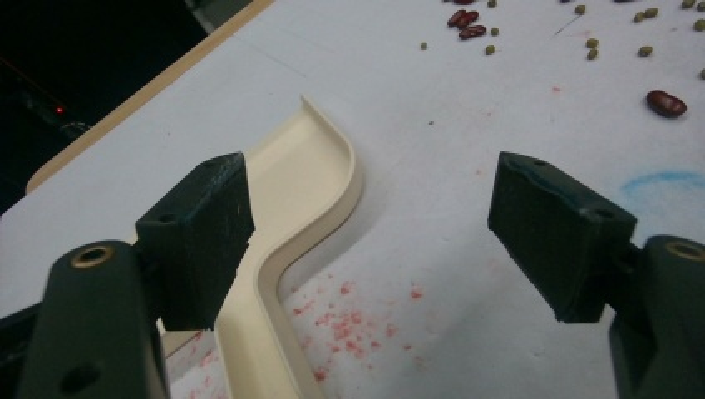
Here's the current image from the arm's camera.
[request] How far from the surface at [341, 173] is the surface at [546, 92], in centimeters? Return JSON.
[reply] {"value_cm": 11.3}
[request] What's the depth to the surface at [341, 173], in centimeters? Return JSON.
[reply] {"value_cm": 19.9}
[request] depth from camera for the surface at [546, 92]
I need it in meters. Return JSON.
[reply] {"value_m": 0.182}
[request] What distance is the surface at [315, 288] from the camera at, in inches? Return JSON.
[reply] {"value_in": 6.6}
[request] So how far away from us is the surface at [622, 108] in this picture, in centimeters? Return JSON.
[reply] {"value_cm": 16.1}
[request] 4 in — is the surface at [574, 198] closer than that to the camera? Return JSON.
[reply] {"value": true}
